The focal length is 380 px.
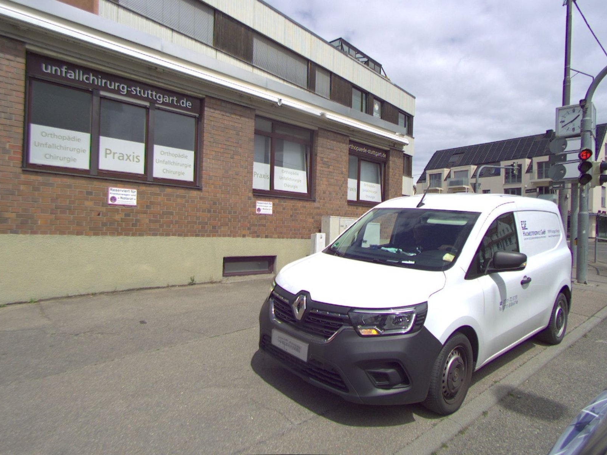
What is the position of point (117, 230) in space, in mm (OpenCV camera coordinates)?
(-3263, 53, 6514)

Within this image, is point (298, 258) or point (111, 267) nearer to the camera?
point (298, 258)

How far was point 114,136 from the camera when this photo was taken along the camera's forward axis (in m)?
6.57

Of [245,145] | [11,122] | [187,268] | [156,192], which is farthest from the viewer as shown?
[245,145]

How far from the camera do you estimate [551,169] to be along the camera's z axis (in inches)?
394

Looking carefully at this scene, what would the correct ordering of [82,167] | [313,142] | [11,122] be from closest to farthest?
[11,122], [82,167], [313,142]

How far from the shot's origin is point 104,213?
6367 mm

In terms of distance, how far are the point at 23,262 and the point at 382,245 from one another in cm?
536

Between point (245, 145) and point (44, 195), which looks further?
point (245, 145)

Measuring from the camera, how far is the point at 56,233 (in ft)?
19.4

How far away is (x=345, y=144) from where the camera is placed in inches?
416

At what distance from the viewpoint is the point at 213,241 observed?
7.77m

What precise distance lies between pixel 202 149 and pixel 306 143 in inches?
133

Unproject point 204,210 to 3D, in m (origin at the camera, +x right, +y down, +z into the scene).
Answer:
(-2.03, -0.34, 7.63)

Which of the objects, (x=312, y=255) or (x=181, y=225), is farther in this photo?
(x=181, y=225)

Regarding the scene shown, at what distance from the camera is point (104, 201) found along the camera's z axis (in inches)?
250

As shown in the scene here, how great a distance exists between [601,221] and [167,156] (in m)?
49.0

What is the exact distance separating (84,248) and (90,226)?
363 mm

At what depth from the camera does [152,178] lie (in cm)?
703

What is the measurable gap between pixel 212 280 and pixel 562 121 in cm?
1264

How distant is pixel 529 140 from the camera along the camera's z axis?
4906cm

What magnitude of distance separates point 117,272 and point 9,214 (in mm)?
1798

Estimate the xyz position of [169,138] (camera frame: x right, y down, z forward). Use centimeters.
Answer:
(-262, -168, 728)
